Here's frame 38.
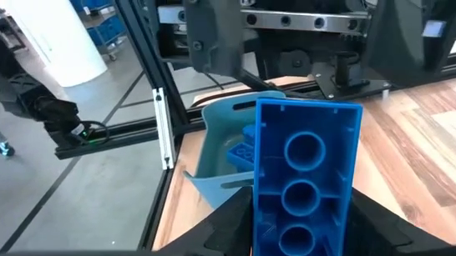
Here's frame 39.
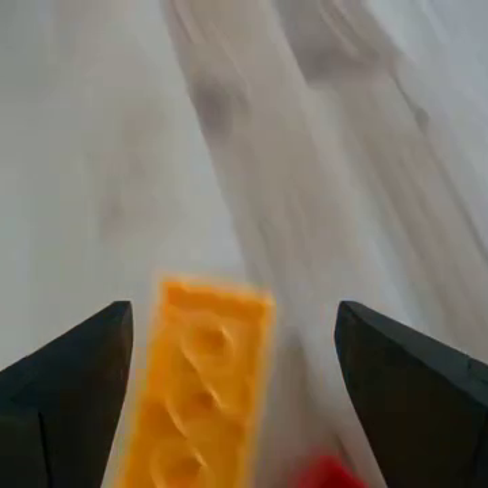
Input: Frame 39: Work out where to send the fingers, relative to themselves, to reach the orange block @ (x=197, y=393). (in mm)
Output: left 10 / down 13 / back 12
